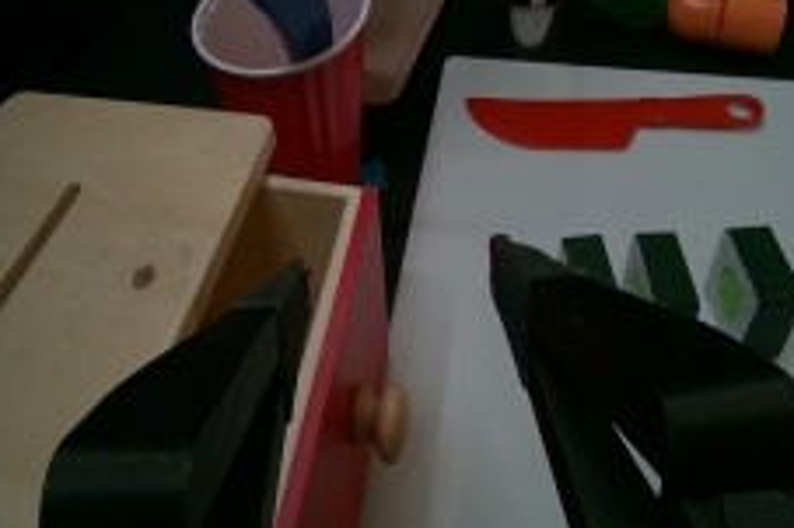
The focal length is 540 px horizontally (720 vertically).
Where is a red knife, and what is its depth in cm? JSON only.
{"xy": [578, 124], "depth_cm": 36.3}
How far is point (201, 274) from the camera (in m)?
0.188
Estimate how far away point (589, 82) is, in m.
0.388
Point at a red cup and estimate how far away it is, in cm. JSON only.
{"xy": [316, 110], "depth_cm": 27.7}
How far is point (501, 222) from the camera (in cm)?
32.3
